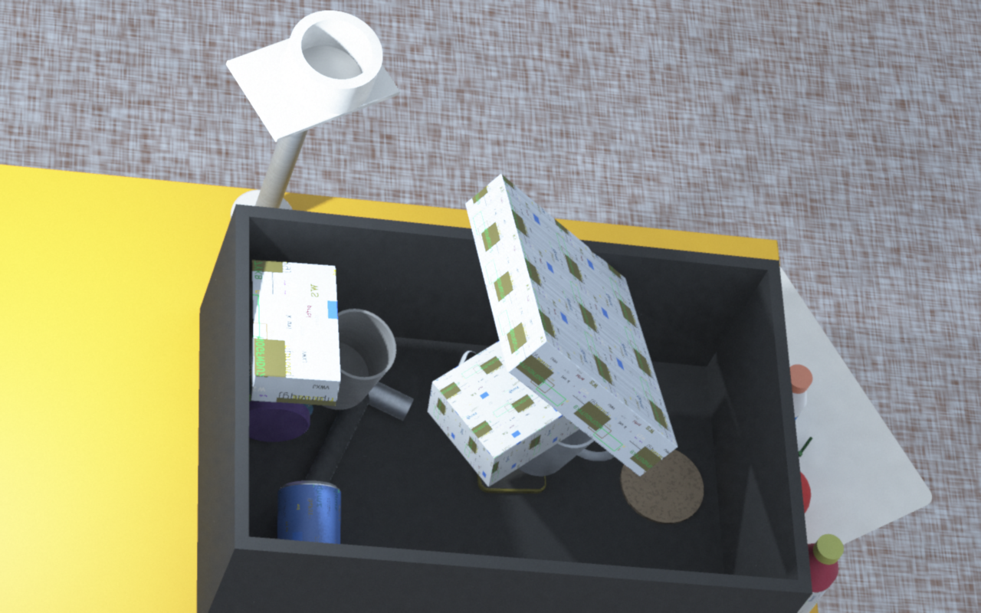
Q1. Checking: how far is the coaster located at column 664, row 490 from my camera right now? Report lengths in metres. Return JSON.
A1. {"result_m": 3.47}

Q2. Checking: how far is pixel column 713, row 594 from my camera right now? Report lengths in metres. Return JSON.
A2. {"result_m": 3.20}

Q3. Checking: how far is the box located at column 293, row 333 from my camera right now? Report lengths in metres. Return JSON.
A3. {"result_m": 3.21}

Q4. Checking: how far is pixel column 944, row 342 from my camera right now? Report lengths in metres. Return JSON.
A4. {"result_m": 4.63}

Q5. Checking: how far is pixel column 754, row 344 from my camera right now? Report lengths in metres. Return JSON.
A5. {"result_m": 3.42}

